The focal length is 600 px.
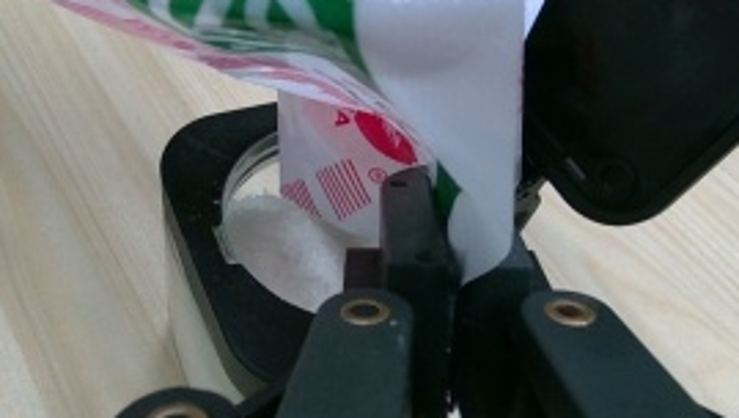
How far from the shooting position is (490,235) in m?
0.077

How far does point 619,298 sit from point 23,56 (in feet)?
0.890

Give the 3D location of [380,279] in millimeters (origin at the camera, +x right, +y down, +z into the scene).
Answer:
(2, 10, 88)

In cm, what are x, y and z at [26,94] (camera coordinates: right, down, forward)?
(-13.9, -4.6, 24.1)

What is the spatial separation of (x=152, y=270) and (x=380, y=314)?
0.509 feet

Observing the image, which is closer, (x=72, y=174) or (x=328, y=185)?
(x=328, y=185)

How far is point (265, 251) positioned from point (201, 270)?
0.57 inches

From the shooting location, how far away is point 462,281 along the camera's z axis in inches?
3.21

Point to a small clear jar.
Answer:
(215, 210)

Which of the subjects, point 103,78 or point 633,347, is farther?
point 103,78

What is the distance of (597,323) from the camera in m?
0.070

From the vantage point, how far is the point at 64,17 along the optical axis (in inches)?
10.71

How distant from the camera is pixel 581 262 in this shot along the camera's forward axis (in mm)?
255

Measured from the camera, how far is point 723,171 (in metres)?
0.318

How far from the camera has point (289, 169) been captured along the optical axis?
0.146 m

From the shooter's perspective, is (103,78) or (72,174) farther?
(103,78)

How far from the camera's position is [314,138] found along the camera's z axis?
134 mm

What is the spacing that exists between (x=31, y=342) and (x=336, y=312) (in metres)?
0.152
